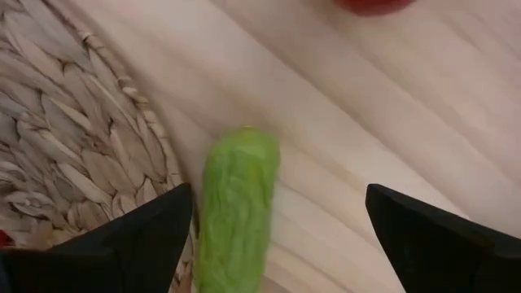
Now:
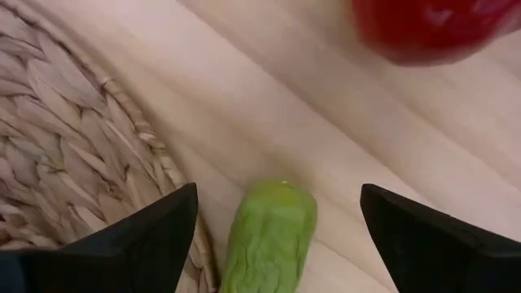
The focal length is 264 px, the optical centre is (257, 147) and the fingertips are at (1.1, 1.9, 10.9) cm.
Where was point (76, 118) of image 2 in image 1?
[59, 73]
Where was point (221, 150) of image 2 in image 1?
[202, 105]
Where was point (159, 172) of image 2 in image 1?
[143, 126]
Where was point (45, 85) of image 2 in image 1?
[25, 39]
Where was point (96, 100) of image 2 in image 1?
[79, 54]
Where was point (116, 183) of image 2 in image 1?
[100, 138]
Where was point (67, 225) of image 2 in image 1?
[49, 184]
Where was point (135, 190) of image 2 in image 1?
[120, 145]
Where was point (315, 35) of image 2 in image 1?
out of view
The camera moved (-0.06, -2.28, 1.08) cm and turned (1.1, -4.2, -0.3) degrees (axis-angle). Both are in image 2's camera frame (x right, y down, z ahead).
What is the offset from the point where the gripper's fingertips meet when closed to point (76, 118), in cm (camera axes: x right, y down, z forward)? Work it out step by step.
In image 1: (59, 73)
Lens distortion: small
With the camera's turn undone = (59, 73) rotated by (-1.1, 4.2, 0.3) degrees = (89, 81)
Disparity in y = 81 - 118 = -37 px
Pixels from centre = 81 - 147 = -66 px
Depth = (focal length * move down - pixels from centre * move ahead) / disparity = (264 * (-2.28) - (-66) * 1.08) / (-37) = (-601.92 - (-71.28)) / (-37) = -530.64 / (-37) = 14.3 cm
Right of the camera = (x - centre x) * depth / focal length = (76 - 257) * 14.3 / 264 = -9.8 cm
Down from the camera = (y - centre y) * depth / focal length = (118 - 147) * 14.3 / 264 = -1.6 cm
Offset = (right, down, depth) - fingertips = (-9.8, -1.6, 14.3) - (1.1, 1.9, 10.9) = (-10.9, -3.5, 3.4) cm
Between the fingers? no
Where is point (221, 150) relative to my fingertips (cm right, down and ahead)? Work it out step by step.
In image 1: (202, 105)
Lens distortion: small
With the camera's turn undone = (202, 105) rotated by (-1.1, 4.2, 0.3) degrees = (222, 110)
Disparity in y = 110 - 150 = -40 px
Pixels from centre = 110 - 147 = -37 px
Depth = (focal length * move down - pixels from centre * move ahead) / disparity = (264 * (-2.28) - (-37) * 1.08) / (-40) = (-601.92 - (-39.96)) / (-40) = -561.96 / (-40) = 14.0 cm
Right of the camera = (x - centre x) * depth / focal length = (221 - 257) * 14.0 / 264 = -1.9 cm
Down from the camera = (y - centre y) * depth / focal length = (150 - 147) * 14.0 / 264 = 0.2 cm
Offset = (right, down, depth) - fingertips = (-1.9, 0.2, 14.0) - (1.1, 1.9, 10.9) = (-3.0, -1.7, 3.1) cm
Between the fingers? no
